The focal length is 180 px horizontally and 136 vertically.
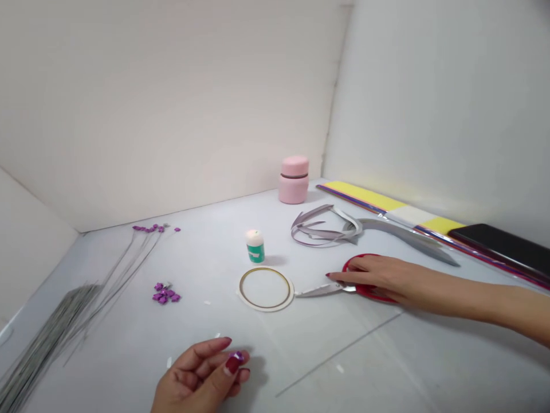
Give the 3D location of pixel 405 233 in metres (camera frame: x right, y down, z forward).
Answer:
(0.256, 0.073, 0.447)

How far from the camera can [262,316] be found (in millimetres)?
261

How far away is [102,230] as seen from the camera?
1.254 ft

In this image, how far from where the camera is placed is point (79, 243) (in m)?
0.33

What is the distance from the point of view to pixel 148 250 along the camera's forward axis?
13.80 inches

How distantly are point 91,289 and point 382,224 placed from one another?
0.61 metres

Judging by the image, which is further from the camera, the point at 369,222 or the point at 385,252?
the point at 369,222

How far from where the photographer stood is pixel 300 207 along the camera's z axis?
0.53 m

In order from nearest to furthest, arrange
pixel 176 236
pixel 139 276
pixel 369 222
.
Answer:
pixel 139 276 → pixel 176 236 → pixel 369 222

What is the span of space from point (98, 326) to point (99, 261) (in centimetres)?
16.9

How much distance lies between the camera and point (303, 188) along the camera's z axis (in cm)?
53.1

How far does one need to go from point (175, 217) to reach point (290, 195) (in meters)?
0.34

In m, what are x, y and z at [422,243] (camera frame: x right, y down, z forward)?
(0.269, 0.094, 0.425)

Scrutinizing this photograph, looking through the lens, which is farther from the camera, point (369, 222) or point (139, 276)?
point (369, 222)

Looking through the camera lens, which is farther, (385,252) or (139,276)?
(385,252)

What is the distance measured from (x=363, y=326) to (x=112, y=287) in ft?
1.33

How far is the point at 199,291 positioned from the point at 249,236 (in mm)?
155

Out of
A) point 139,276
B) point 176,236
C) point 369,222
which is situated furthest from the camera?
point 369,222

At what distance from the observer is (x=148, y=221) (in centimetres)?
43.1

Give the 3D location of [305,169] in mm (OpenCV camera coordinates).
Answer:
(71, -127, 493)

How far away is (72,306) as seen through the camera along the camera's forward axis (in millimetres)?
221

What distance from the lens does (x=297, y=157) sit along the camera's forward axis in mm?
485

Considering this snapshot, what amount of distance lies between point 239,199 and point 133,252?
1.165 ft
